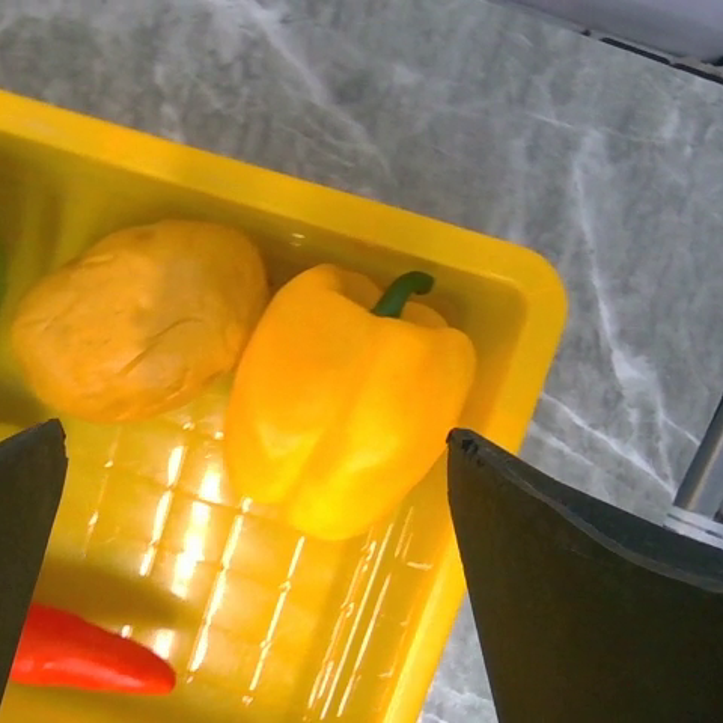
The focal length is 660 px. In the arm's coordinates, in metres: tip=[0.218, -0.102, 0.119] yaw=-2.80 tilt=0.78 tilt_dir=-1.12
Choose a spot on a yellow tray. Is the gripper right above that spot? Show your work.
Yellow tray: at (298, 625)
Spot straight below the gripper: (275, 406)
Offset right in the image ≈ 0.002 m
Offset up in the image ≈ -0.103 m
Image right, in the arm's axes = (cos(yaw), sin(yaw)) = (cos(-2.80), sin(-2.80)) = (-0.942, -0.335)
Image up, in the arm's axes = (-sin(yaw), cos(yaw)) = (0.335, -0.942)
Move = offset right × image right + offset up × image up = 0.002 × (-0.942, -0.335) + (-0.103) × (0.335, -0.942) = (-0.036, 0.096) m
Goal = tip + move = (0.218, -0.102) + (-0.036, 0.096) = (0.182, -0.006) m
Length of the move = √((-0.036)² + 0.096²) = 0.103 m
Lined up (within 0.02 m)? 0.103 ≥ 0.02, so no
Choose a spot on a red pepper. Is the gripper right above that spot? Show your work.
Red pepper: at (71, 654)
Spot straight below the gripper: (275, 406)
Offset right in the image ≈ -0.079 m
Offset up in the image ≈ -0.098 m
Image right, in the arm's axes = (cos(yaw), sin(yaw)) = (cos(-2.80), sin(-2.80)) = (-0.942, -0.335)
Image up, in the arm's axes = (-sin(yaw), cos(yaw)) = (0.335, -0.942)
Move = offset right × image right + offset up × image up = -0.079 × (-0.942, -0.335) + (-0.098) × (0.335, -0.942) = (0.042, 0.119) m
Goal = tip + move = (0.218, -0.102) + (0.042, 0.119) = (0.260, 0.017) m
Length of the move = √(0.042² + 0.119²) = 0.126 m
Lined up (within 0.02 m)? 0.126 ≥ 0.02, so no
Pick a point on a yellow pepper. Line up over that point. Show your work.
Yellow pepper: at (356, 365)
Spot straight below the gripper: (275, 406)
Offset right in the image ≈ 0.024 m
Offset up in the image ≈ 0.014 m
Image right, in the arm's axes = (cos(yaw), sin(yaw)) = (cos(-2.80), sin(-2.80)) = (-0.942, -0.335)
Image up, in the arm's axes = (-sin(yaw), cos(yaw)) = (0.335, -0.942)
Move = offset right × image right + offset up × image up = 0.024 × (-0.942, -0.335) + 0.014 × (0.335, -0.942) = (-0.018, -0.021) m
Goal = tip + move = (0.218, -0.102) + (-0.018, -0.021) = (0.200, -0.123) m
Length of the move = √((-0.018)² + (-0.021)²) = 0.028 m
Lined up to begin with (within 0.02 m)? 0.028 ≥ 0.02, so no
